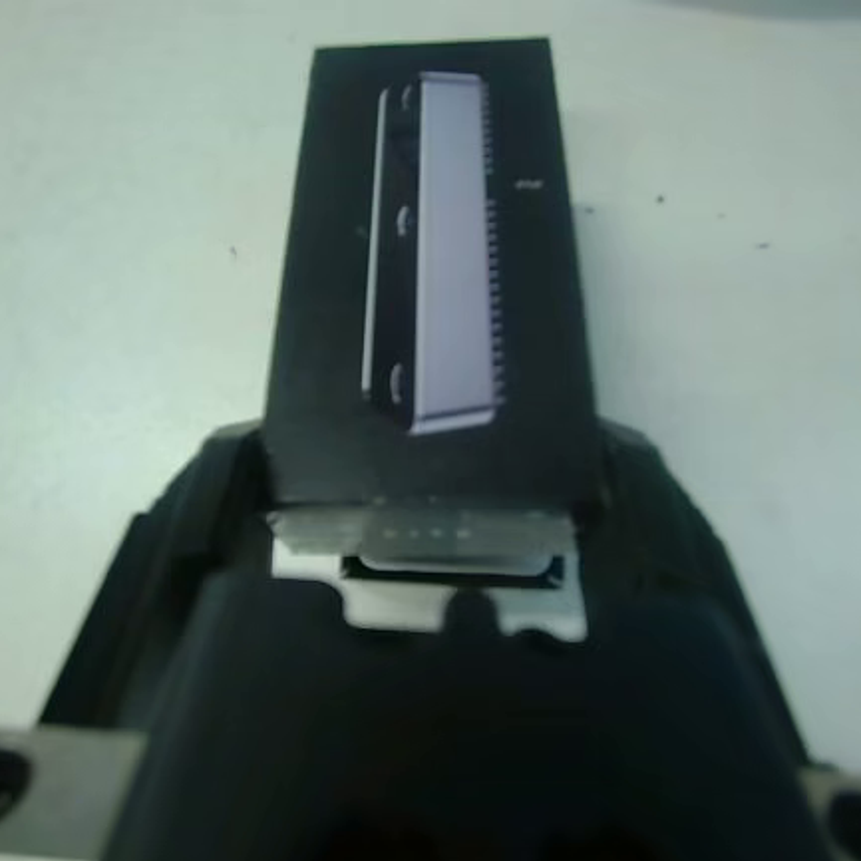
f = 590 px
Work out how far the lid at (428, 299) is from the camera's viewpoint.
Estimated at 10.4 cm.
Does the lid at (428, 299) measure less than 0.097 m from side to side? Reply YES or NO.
YES.
